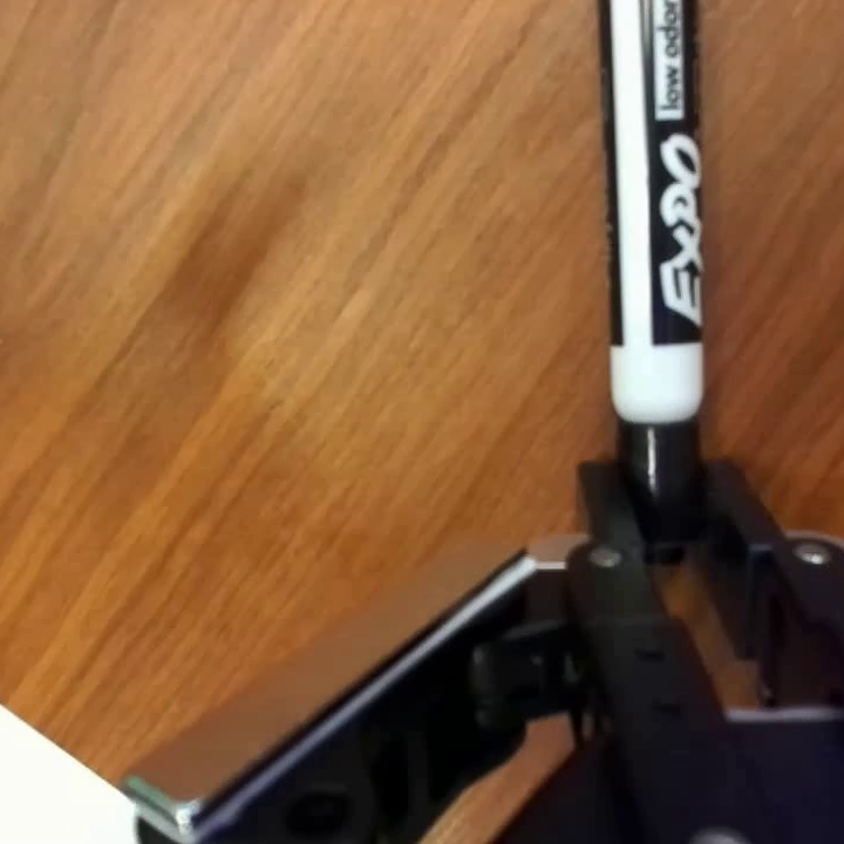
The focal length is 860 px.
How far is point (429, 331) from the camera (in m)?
0.172
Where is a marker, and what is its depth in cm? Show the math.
Location: (664, 303)
Opposite edges: (610, 273), (701, 270)
Size in pixels = √((701 − 610)² + (273 − 270)²) = 91 px
Real size ≈ 1.5 cm
Depth = focal length × real size / size in pixels = 860 × 1.5 / 91 = 14.2 cm
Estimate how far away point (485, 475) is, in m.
0.175
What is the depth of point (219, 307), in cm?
17.7
